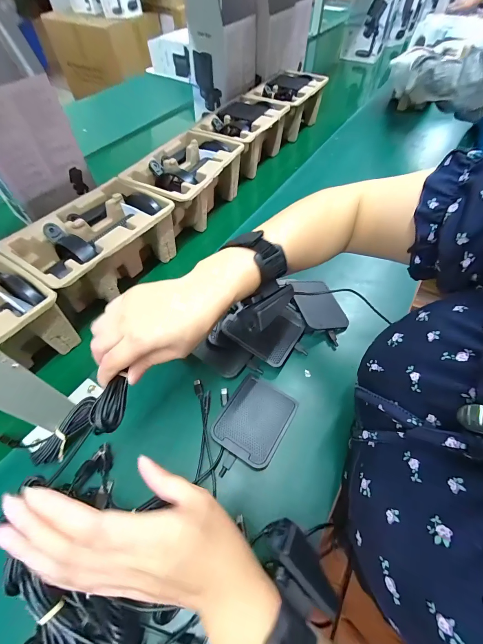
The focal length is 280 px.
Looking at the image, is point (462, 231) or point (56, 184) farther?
point (56, 184)

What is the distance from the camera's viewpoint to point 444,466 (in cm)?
17.5

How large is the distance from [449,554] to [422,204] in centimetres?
24.2

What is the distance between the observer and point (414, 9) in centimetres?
126.4

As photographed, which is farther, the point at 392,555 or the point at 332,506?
the point at 332,506

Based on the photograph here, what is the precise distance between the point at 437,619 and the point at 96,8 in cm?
249.4

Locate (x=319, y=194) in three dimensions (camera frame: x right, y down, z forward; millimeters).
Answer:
(88, -143, 320)

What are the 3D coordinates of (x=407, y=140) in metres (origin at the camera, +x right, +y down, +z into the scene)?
(0.470, -0.510, 0.803)

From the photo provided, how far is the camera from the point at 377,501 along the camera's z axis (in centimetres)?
19.9

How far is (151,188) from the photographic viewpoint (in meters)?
0.484

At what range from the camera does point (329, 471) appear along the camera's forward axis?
0.330 m

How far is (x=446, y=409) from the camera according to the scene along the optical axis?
19.0 centimetres

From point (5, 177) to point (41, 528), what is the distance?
0.565 metres

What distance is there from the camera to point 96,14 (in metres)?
1.567

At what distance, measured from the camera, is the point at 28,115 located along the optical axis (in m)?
0.470

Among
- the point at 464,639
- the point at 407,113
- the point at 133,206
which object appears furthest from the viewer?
the point at 407,113

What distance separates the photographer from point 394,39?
1338 millimetres

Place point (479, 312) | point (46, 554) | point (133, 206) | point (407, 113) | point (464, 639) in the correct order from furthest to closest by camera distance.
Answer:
point (407, 113) → point (133, 206) → point (479, 312) → point (46, 554) → point (464, 639)

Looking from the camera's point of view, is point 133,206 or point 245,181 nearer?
point 133,206

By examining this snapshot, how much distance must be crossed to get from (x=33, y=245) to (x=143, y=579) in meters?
0.449

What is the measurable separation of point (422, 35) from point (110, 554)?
1606 mm

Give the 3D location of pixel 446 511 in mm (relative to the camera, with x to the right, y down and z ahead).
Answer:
(119, 111, 165)

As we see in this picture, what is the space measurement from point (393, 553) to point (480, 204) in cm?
24.6
